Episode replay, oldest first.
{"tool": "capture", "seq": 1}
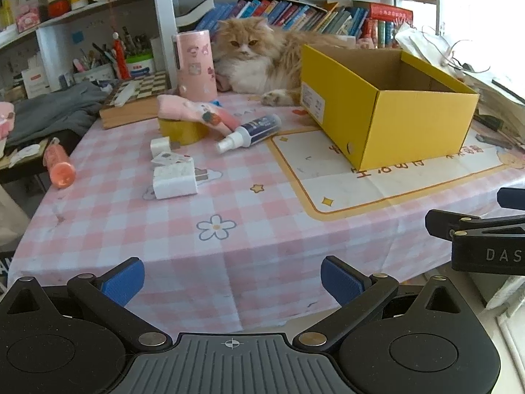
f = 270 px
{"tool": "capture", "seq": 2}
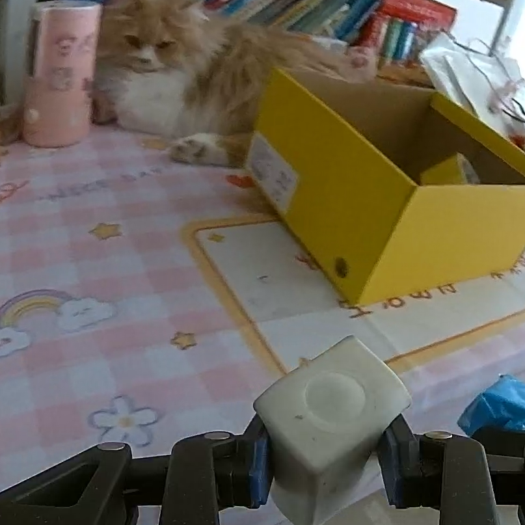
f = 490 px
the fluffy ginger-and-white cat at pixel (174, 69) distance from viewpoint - 536 mm
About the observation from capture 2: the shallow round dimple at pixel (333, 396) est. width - 15 mm
